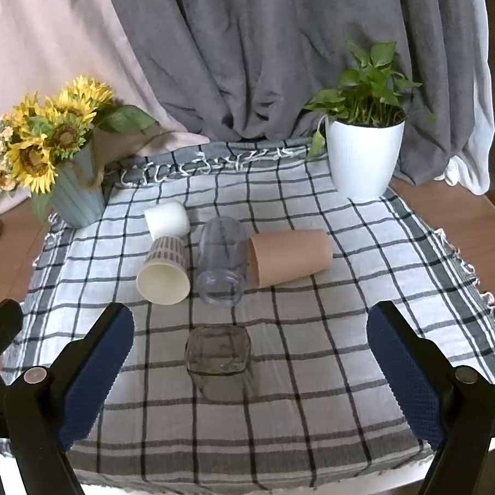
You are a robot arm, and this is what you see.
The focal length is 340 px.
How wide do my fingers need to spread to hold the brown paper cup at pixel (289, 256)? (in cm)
6.5 centimeters
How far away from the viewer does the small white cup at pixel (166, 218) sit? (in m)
0.517 meters
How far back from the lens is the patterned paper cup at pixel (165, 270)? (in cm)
42.1 centimeters
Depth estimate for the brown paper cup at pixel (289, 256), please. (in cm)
42.8 centimeters
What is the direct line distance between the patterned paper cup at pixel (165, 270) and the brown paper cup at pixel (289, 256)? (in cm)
16.1 centimeters
